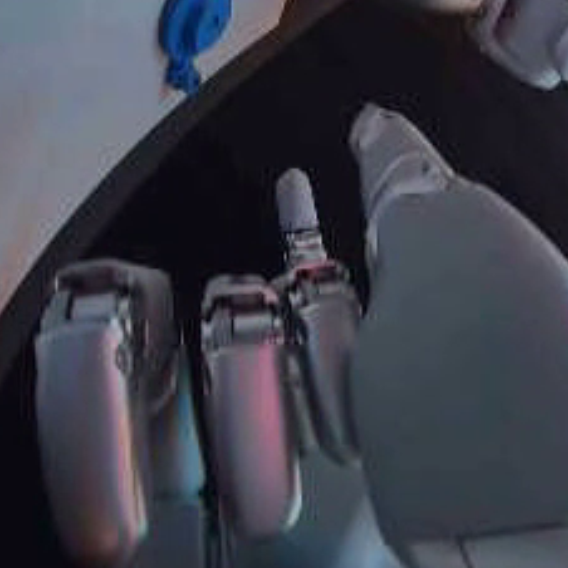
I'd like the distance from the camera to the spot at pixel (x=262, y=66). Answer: Looks like 42.0cm.
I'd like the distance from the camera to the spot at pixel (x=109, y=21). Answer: Looks like 14.9cm.
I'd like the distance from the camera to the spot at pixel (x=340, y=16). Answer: Looks like 52.1cm.
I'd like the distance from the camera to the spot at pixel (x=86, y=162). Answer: Looks like 20.4cm.
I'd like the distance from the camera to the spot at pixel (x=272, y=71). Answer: Looks like 42.6cm.
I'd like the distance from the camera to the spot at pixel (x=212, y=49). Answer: Looks like 26.4cm.
